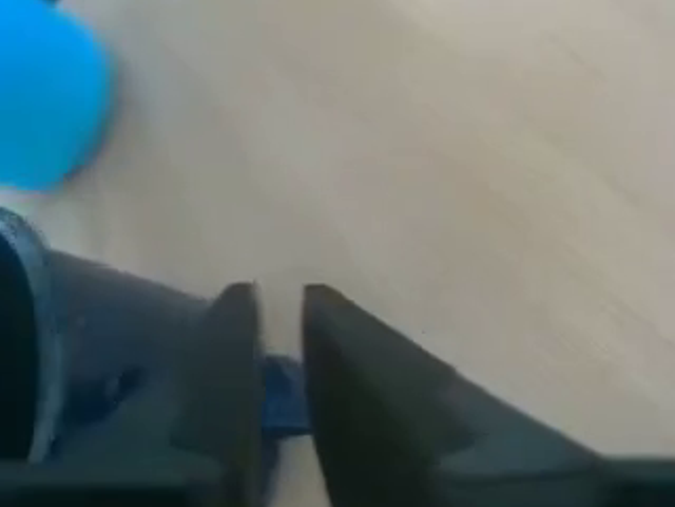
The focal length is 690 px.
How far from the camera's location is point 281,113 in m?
0.24

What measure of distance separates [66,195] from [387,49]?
15.2cm

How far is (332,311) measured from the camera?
94 mm

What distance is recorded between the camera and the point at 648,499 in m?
0.04

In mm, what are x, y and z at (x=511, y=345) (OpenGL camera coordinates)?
(42, -22, -182)

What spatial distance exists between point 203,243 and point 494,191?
10.0 centimetres

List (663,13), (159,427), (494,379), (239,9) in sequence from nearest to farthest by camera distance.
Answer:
(159,427)
(494,379)
(239,9)
(663,13)

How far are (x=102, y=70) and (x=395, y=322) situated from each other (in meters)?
0.17

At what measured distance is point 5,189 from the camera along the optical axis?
0.31 metres

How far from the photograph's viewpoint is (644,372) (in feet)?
0.61

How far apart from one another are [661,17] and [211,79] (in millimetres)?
212

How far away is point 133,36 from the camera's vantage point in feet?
0.96

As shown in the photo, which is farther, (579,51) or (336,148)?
(579,51)

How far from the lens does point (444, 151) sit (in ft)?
0.66

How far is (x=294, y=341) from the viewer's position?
0.690ft

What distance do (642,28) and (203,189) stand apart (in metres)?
0.22

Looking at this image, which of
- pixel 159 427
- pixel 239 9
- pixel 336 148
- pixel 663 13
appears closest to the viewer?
pixel 159 427

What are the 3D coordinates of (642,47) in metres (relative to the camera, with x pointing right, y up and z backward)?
(0.138, 0.095, -0.335)

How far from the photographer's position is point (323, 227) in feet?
0.70

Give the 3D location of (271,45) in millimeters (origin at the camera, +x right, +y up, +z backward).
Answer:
(-24, 76, -247)

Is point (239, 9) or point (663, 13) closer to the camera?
point (239, 9)

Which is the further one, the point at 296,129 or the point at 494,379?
the point at 296,129

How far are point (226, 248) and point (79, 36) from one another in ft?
0.40
